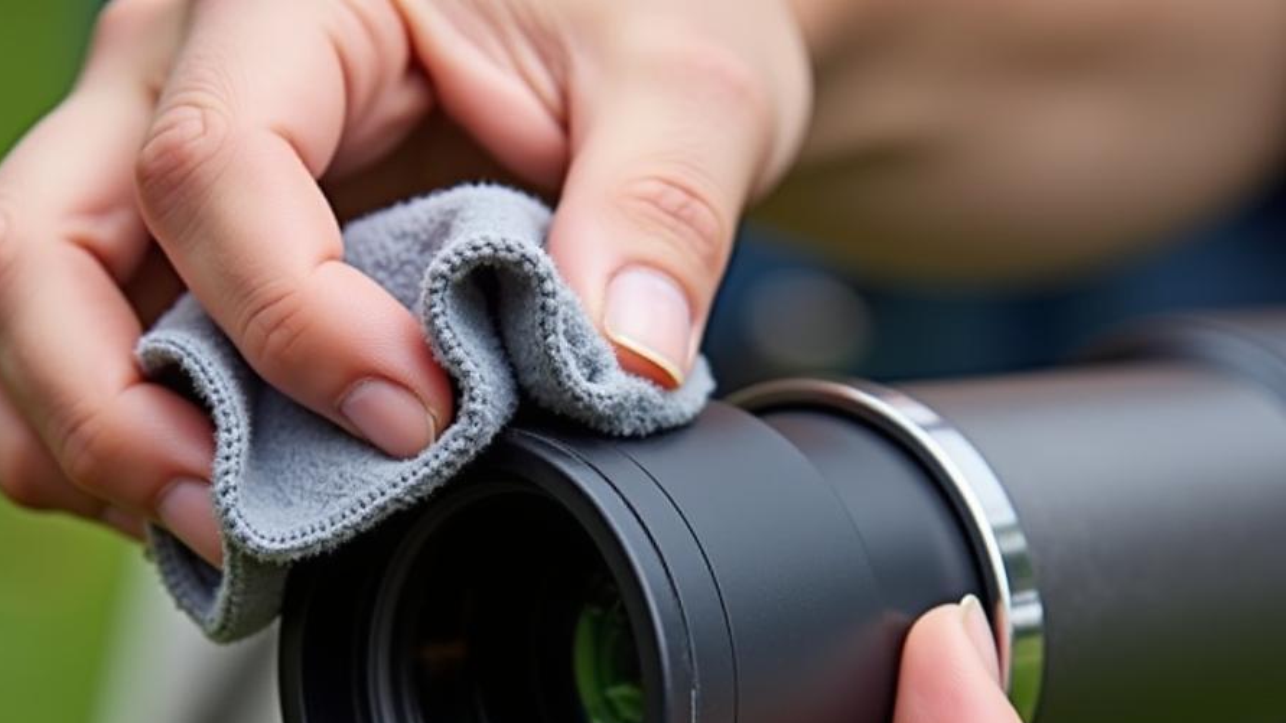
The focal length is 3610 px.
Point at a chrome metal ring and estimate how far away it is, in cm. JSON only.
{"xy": [966, 502], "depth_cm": 46.8}
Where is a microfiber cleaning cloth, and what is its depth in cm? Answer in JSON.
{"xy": [351, 478], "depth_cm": 45.5}
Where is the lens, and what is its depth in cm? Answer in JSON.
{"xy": [514, 681], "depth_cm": 49.6}
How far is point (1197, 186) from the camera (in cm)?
59.6
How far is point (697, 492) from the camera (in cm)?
44.3
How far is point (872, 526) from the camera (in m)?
0.462
